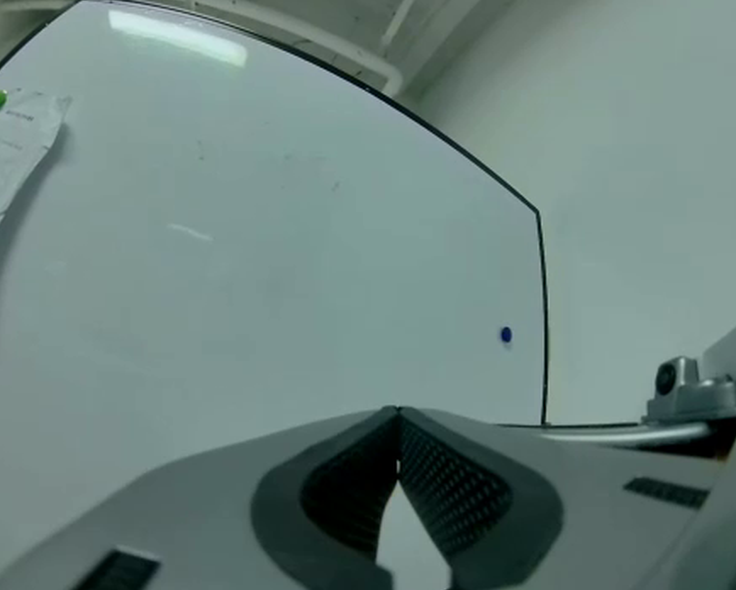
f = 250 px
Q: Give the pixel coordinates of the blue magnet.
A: (506, 336)
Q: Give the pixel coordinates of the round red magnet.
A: Not in frame
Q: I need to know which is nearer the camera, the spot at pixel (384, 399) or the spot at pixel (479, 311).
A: The spot at pixel (384, 399)
